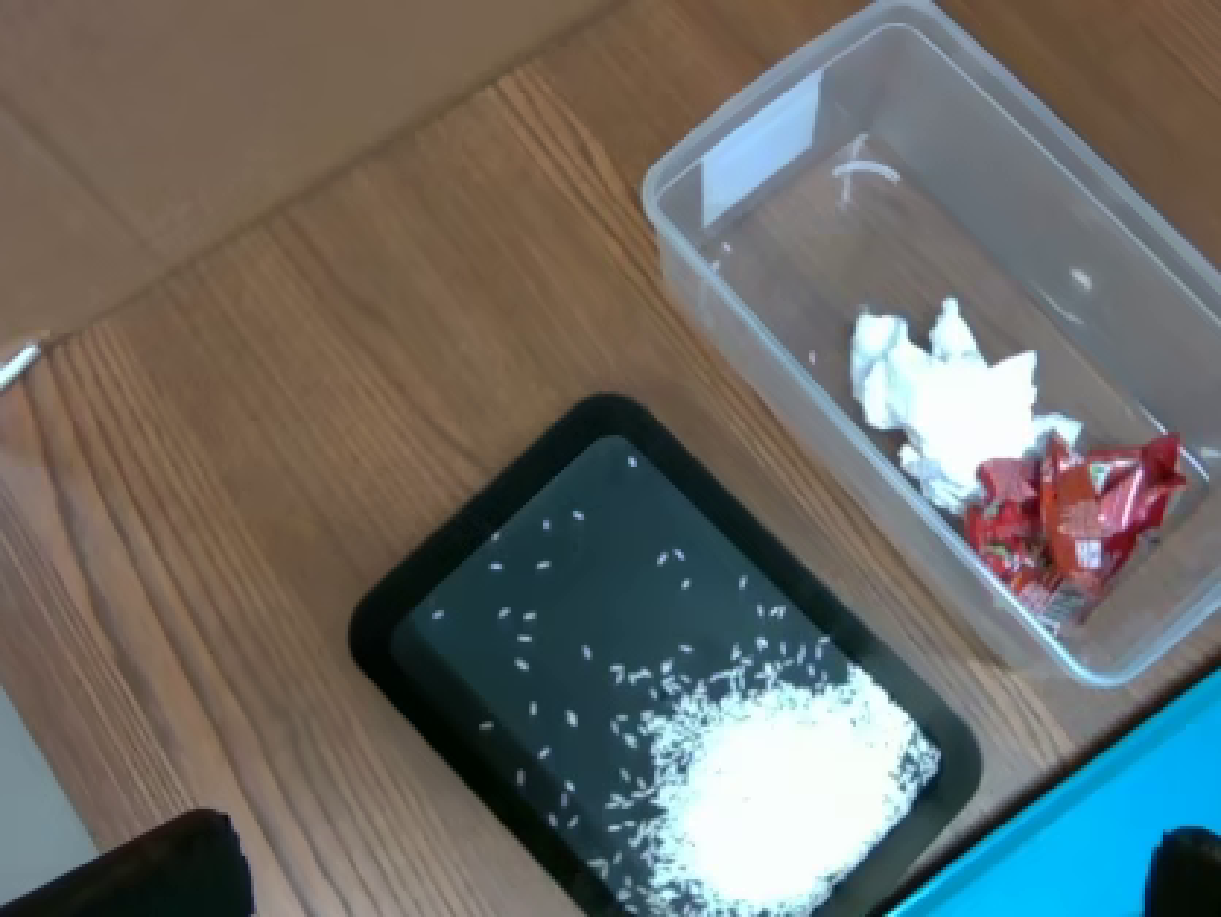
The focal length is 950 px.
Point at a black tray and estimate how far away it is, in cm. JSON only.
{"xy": [667, 573], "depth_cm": 49.8}
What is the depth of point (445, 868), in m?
0.47
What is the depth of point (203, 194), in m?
0.50
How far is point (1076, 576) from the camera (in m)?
0.47
